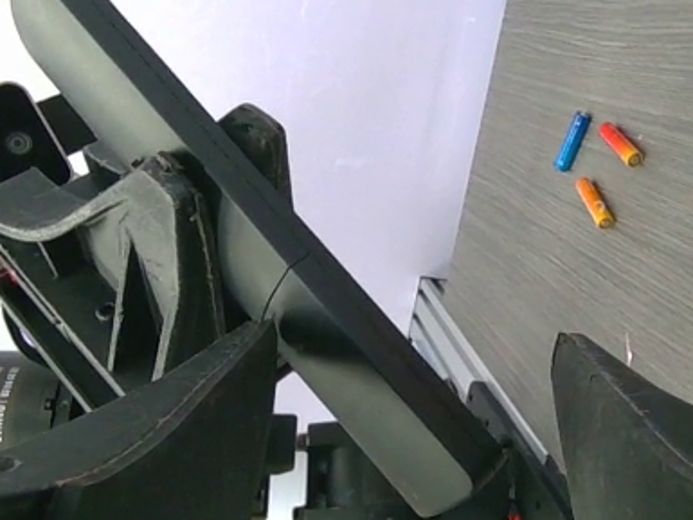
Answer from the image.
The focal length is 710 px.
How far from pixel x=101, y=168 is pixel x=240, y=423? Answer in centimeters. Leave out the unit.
13.7
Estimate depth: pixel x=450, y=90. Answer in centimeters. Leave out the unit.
67.6
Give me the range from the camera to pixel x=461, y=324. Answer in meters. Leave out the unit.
0.638
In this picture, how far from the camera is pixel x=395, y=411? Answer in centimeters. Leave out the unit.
13.4
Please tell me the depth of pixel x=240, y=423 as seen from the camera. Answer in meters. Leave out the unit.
0.122
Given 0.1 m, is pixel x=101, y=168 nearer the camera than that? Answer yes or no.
No
